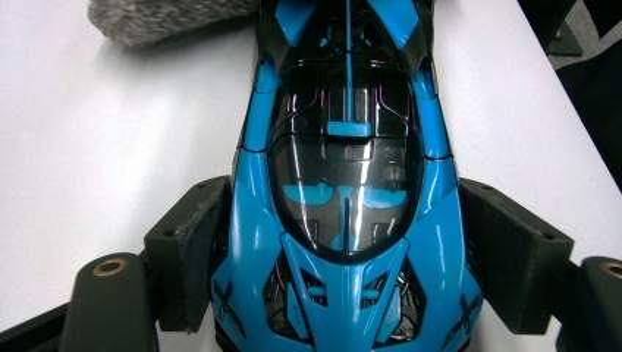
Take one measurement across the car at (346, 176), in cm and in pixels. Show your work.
Real span ≈ 5.7 cm
Opposite edges: (232, 176), (456, 176)
Span in the image = 456 - 232 = 224 px
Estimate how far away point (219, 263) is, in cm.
7.3
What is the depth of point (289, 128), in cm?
8.3
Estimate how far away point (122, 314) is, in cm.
4.7
